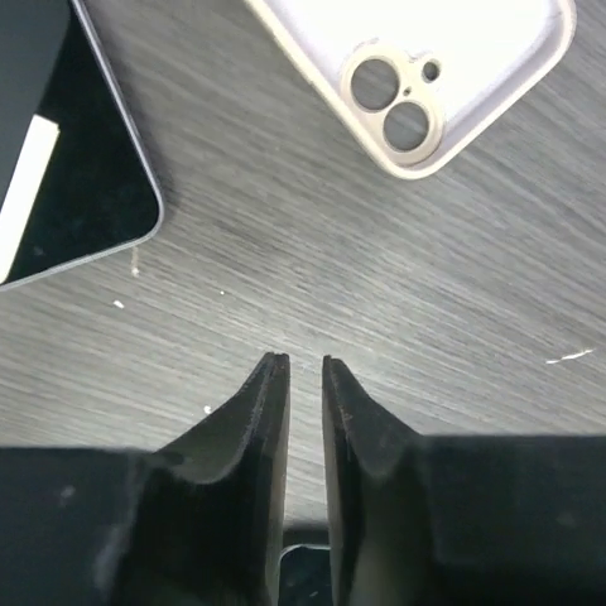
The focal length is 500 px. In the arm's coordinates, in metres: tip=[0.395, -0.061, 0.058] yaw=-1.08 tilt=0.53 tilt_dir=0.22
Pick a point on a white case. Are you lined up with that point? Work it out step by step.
White case: pixel (439, 38)
Spot straight below the gripper: (286, 310)
Gap right in the image ≈ 0.051 m
Gap up in the image ≈ 0.094 m
Image right, in the arm's axes = (cos(yaw), sin(yaw)) = (cos(-1.08), sin(-1.08)) = (0.471, -0.882)
Image up, in the arm's axes = (-sin(yaw), cos(yaw)) = (0.882, 0.471)
Move = gap right × image right + gap up × image up = 0.051 × (0.471, -0.882) + 0.094 × (0.882, 0.471) = (0.107, -0.001) m
Target = tip + move = (0.395, -0.061) + (0.107, -0.001) = (0.502, -0.062) m
Distance to move = √(0.107² + (-0.001)²) = 0.107 m
Lined up (within 0.02 m)? 0.107 ≥ 0.02, so no
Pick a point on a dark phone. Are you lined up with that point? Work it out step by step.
Dark phone: pixel (11, 140)
Spot straight below the gripper: (286, 310)
Gap right in the image ≈ -0.083 m
Gap up in the image ≈ 0.063 m
Image right, in the arm's axes = (cos(yaw), sin(yaw)) = (cos(-1.08), sin(-1.08)) = (0.471, -0.882)
Image up, in the arm's axes = (-sin(yaw), cos(yaw)) = (0.882, 0.471)
Move = gap right × image right + gap up × image up = -0.083 × (0.471, -0.882) + 0.063 × (0.882, 0.471) = (0.016, 0.103) m
Target = tip + move = (0.395, -0.061) + (0.016, 0.103) = (0.411, 0.042) m
Distance to move = √(0.016² + 0.103²) = 0.104 m
Lined up (within 0.02 m)? 0.104 ≥ 0.02, so no
